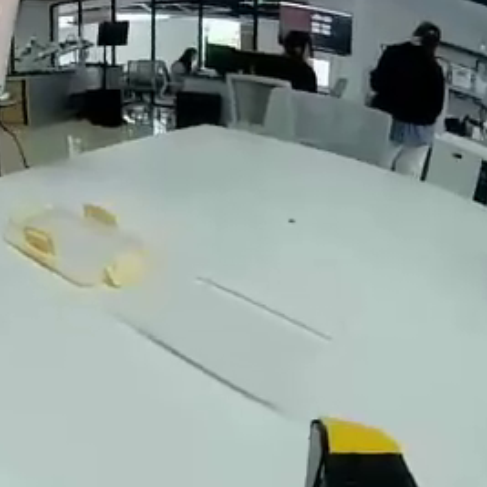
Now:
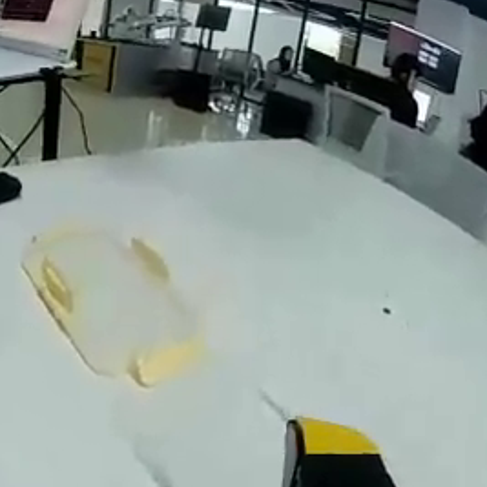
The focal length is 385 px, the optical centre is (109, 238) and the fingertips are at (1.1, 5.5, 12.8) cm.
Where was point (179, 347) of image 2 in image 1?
[135, 262]
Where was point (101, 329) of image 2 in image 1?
[76, 261]
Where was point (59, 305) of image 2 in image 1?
[42, 253]
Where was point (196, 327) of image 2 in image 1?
[146, 250]
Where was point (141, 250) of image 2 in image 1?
[92, 211]
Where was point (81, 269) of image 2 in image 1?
[53, 228]
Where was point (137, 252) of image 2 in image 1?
[90, 214]
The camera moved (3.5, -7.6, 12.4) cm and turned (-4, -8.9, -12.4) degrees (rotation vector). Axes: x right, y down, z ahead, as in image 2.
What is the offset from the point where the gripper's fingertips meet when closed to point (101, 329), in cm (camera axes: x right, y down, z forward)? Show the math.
Same point in image 1: (76, 261)
Lens distortion: small
Corrected for the turn = (76, 261) rotated by (4, 8.9, 12.4) degrees = (134, 233)
Parallax in y = 233 - 329 = -96 px
Pixels from centre = 233 - 238 = -5 px
Depth = (focal length × move down - pixels from centre × move ahead) / parallax = (385 × (-7.6) - (-5) × 12.4) / (-96) = (-2926 - (-62)) / (-96) = -2864 / (-96) = 29.8 cm
Right of the camera = (x - centre x) × depth / focal length = (101 - 109) × 29.8 / 385 = -0.6 cm
Down from the camera = (y - centre y) × depth / focal length = (329 - 238) × 29.8 / 385 = 7.0 cm
From the fingertips = (right, down, depth) - fingertips = (-0.6, 7.0, 29.8) - (1.1, 5.5, 12.8) = (-1.7, 1.5, 17.0) cm
Would the fingertips close on that exact spot? no
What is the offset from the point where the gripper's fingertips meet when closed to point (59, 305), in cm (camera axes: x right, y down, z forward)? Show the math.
Same point in image 1: (42, 253)
Lens distortion: small
Corrected for the turn = (42, 253) rotated by (4, 8.9, 12.4) degrees = (103, 218)
Parallax in y = 218 - 305 = -87 px
Pixels from centre = 218 - 238 = -20 px
Depth = (focal length × move down - pixels from centre × move ahead) / parallax = (385 × (-7.6) - (-20) × 12.4) / (-87) = (-2926 - (-248)) / (-87) = -2678 / (-87) = 30.8 cm
Right of the camera = (x - centre x) × depth / focal length = (59 - 109) × 30.8 / 385 = -4.0 cm
Down from the camera = (y - centre y) × depth / focal length = (305 - 238) × 30.8 / 385 = 5.4 cm
From the fingertips = (right, down, depth) - fingertips = (-4.0, 5.4, 30.8) - (1.1, 5.5, 12.8) = (-5.1, -0.1, 18.0) cm
Would the fingertips close on that exact spot? no
